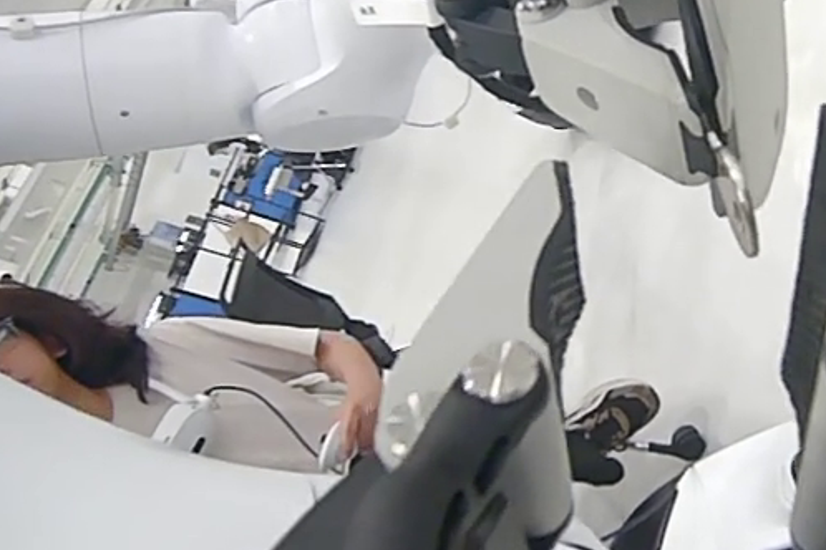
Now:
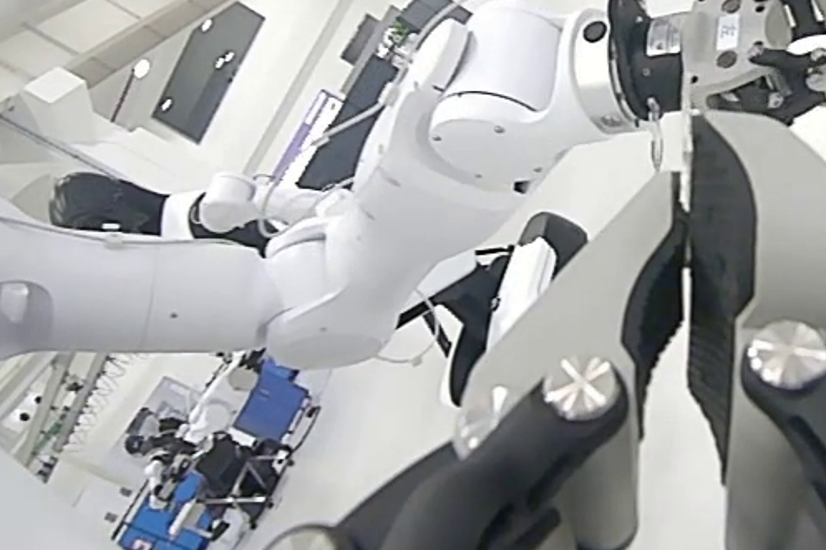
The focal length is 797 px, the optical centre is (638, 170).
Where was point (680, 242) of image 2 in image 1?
moved
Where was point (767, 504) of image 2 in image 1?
on the gripper
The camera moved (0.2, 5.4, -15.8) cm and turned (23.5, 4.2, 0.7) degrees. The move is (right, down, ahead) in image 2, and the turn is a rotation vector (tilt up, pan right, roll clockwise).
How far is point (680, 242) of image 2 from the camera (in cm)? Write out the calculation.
Same point in image 1: it moved, so can't triangulate
Depth: about 11.8 cm
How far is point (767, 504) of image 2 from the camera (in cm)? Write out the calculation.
Same point in image 1: it moves with the camera, so can't triangulate
Depth: about 8.6 cm
